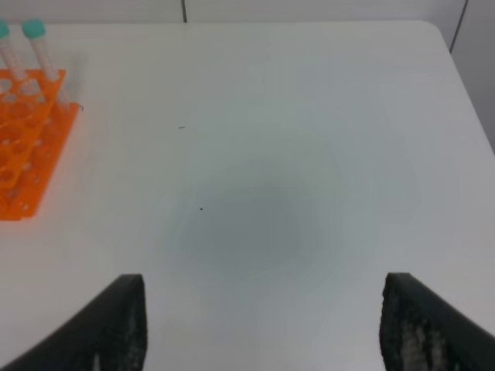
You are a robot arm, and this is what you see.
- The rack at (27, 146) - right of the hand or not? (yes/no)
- No.
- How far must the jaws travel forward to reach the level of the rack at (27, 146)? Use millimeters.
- Close to 329 mm.
